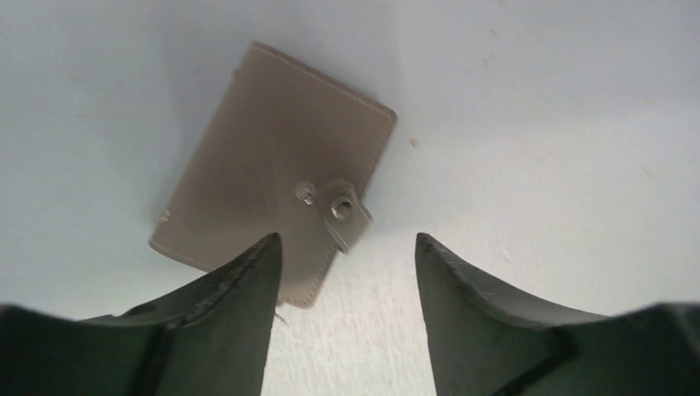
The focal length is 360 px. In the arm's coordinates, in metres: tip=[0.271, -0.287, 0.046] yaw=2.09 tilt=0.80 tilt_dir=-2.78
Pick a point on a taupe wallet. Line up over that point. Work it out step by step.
Taupe wallet: at (300, 131)
Spot straight below the gripper: (342, 233)
Gap right in the image ≈ -0.019 m
Gap up in the image ≈ 0.047 m
Image right, in the arm's axes = (cos(yaw), sin(yaw)) = (cos(2.09), sin(2.09)) = (-0.496, 0.868)
Image up, in the arm's axes = (-sin(yaw), cos(yaw)) = (-0.868, -0.496)
Move = gap right · image right + gap up · image up = -0.019 · (-0.496, 0.868) + 0.047 · (-0.868, -0.496) = (-0.031, -0.040) m
Goal = tip + move = (0.271, -0.287) + (-0.031, -0.040) = (0.240, -0.327) m
Length of the move = √((-0.031)² + (-0.040)²) = 0.051 m
Lined up before the move (within 0.02 m)? 0.051 ≥ 0.02, so no
